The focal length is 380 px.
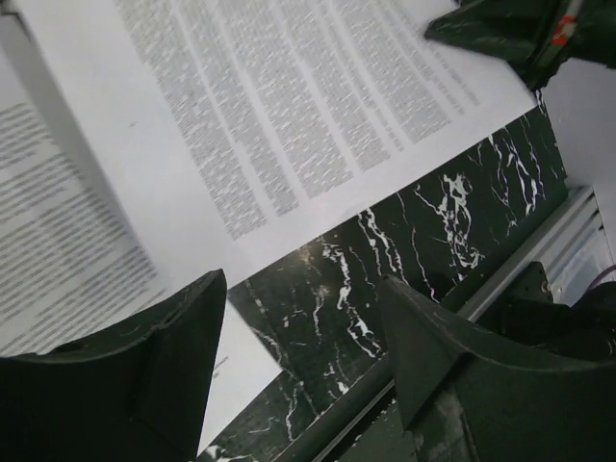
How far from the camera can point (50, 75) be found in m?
0.230

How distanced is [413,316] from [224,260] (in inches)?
7.36

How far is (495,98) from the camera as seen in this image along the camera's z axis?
0.287 meters

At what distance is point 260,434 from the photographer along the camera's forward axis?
11.49 inches

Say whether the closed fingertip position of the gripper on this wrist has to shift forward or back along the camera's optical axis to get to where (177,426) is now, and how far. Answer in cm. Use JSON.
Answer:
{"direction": "back", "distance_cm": 5.5}

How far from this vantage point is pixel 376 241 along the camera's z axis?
0.362 metres

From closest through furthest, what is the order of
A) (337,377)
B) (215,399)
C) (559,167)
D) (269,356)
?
1. (215,399)
2. (269,356)
3. (337,377)
4. (559,167)

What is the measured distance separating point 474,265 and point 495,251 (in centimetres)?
4.4

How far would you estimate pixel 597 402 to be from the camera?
0.146 feet

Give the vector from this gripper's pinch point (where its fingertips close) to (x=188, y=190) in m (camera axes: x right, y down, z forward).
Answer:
(-0.083, -0.050, 0.113)

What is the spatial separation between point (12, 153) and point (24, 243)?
5.3 centimetres

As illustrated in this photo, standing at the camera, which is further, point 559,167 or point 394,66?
point 559,167

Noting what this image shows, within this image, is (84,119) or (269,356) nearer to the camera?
(84,119)

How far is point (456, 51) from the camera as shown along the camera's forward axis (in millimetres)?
291

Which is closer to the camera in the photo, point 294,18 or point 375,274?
point 294,18

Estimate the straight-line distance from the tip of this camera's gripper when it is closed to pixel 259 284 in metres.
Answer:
0.154

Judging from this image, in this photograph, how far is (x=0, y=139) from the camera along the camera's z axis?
21.6cm

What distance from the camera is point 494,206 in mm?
463

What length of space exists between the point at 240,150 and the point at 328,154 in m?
0.067

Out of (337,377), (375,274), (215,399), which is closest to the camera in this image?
(215,399)

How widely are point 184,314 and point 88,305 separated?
17.5cm

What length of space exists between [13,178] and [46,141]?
0.095ft

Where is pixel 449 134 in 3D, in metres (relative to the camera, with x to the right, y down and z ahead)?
(0.108, -0.077, 0.287)

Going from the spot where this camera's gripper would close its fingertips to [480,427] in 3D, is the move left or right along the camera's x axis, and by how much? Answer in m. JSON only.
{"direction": "right", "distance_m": 0.033}

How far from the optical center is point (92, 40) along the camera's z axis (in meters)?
0.242

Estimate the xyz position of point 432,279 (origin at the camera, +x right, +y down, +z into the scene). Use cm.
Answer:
(13.2, 4.8, 40.0)

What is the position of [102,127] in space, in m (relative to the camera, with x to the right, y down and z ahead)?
(-0.135, -0.070, 0.242)
